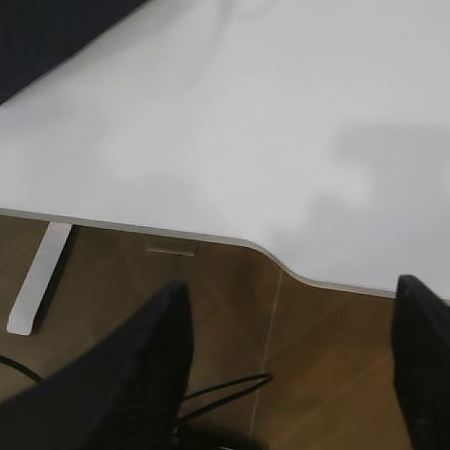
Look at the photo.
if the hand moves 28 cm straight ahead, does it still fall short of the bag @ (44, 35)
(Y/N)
Y
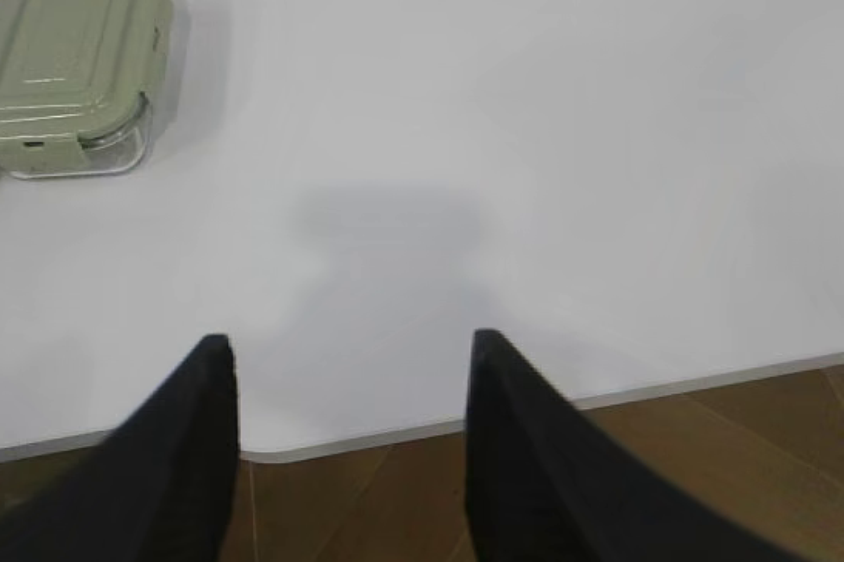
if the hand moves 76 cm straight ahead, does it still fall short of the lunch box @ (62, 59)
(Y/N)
N
